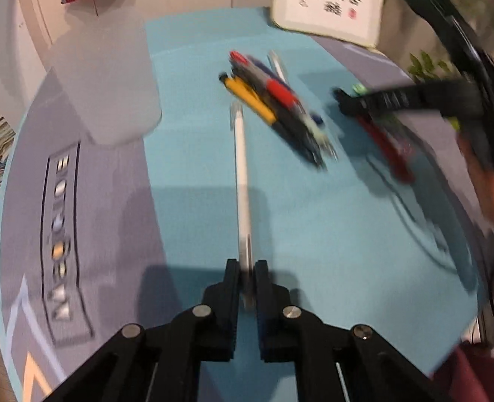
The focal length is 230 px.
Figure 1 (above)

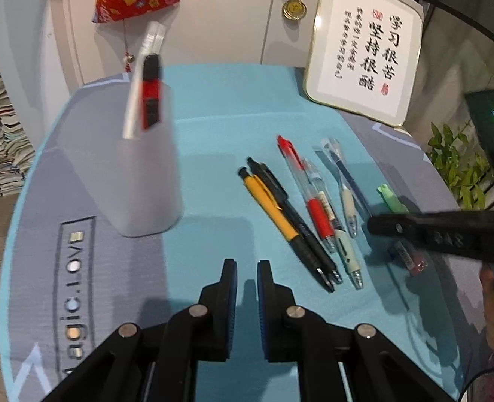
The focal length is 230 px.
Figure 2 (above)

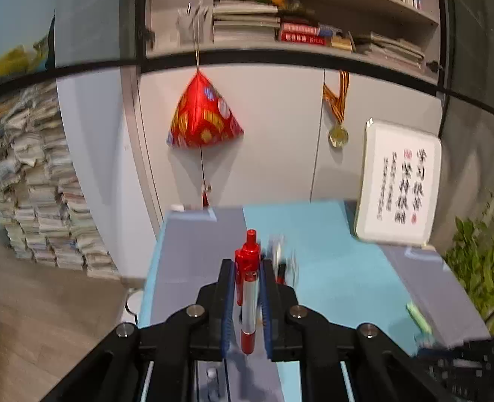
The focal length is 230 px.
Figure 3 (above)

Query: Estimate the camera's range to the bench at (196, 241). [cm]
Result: 42.5
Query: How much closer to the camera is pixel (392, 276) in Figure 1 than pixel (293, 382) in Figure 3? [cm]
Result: 8.1
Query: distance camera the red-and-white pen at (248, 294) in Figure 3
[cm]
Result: 12.2
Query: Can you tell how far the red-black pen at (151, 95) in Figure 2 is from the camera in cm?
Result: 12.6
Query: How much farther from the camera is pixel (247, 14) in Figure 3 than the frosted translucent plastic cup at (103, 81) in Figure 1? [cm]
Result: 39.5
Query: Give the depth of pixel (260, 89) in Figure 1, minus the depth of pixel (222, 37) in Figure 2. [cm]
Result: -30.8
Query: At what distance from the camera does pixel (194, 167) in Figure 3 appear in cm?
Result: 68.8
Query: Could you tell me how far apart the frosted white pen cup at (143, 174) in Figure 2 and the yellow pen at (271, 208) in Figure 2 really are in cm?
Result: 10.8
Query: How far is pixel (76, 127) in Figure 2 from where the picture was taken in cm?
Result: 11.0
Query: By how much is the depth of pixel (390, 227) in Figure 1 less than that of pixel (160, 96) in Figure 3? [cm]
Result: 41.2
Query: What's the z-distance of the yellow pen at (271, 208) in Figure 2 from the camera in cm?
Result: 19.2
